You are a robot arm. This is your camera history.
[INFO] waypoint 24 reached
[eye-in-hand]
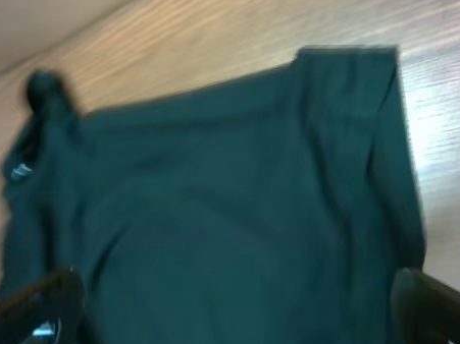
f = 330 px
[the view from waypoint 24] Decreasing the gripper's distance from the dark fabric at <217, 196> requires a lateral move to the left.
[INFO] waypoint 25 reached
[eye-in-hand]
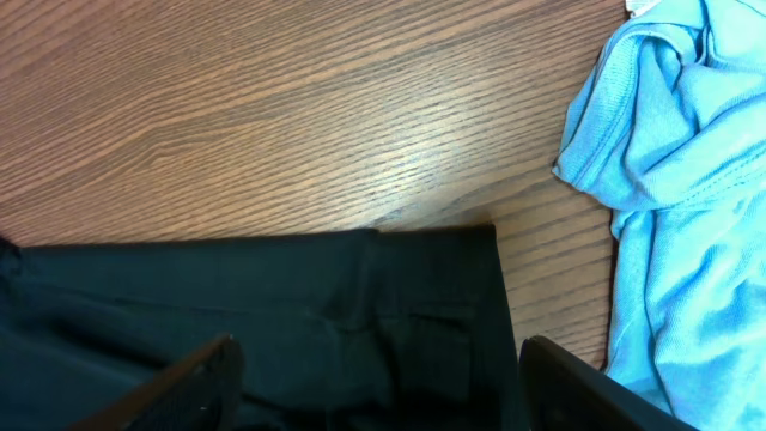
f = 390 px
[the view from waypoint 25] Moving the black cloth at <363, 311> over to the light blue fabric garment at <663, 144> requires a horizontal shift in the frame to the right.
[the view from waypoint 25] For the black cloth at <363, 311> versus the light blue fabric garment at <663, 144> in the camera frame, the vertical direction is down.
